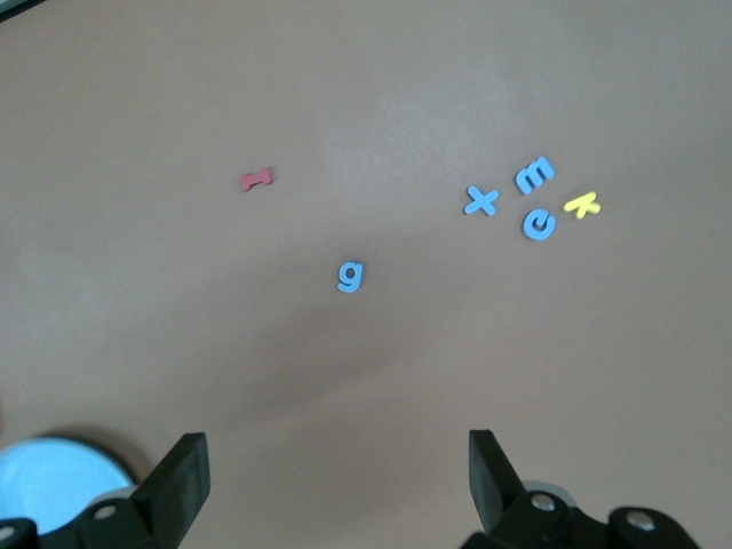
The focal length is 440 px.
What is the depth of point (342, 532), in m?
0.543
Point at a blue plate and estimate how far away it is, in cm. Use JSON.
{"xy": [52, 470], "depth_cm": 52.3}
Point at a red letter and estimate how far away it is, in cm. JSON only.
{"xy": [256, 180], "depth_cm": 46.9}
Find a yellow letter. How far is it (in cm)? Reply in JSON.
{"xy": [581, 206], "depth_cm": 46.5}
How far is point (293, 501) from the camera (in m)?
0.537
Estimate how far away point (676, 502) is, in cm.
52.7
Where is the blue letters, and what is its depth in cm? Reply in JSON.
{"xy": [480, 201], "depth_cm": 46.5}
